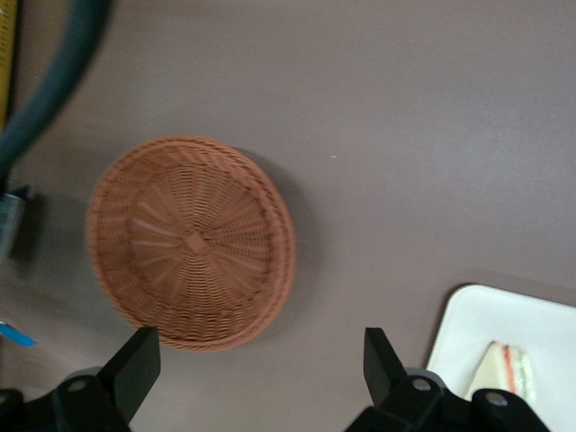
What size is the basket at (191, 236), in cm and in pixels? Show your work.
Actual span: about 28.8 cm
Opposite edges: (132, 150), (251, 338)
Span in pixels = sqrt((251 - 132)^2 + (338 - 150)^2) = 222 px
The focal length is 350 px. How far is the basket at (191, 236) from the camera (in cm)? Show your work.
Distance from the camera = focal length * actual span / span in pixels = 350 * 28.8 / 222 = 45.4 cm
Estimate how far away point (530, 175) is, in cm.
41.8
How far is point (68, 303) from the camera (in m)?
0.573
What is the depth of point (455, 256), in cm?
45.0
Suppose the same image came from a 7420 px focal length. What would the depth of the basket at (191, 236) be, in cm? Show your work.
Distance from the camera = focal length * actual span / span in pixels = 7420 * 28.8 / 222 = 962.6 cm
